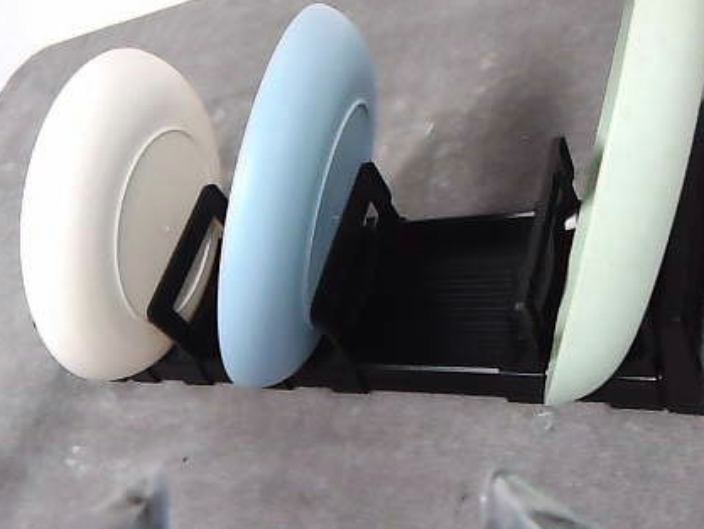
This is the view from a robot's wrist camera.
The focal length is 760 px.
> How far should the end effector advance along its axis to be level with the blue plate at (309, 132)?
0.215 metres.
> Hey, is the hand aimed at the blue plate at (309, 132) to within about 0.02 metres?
No.
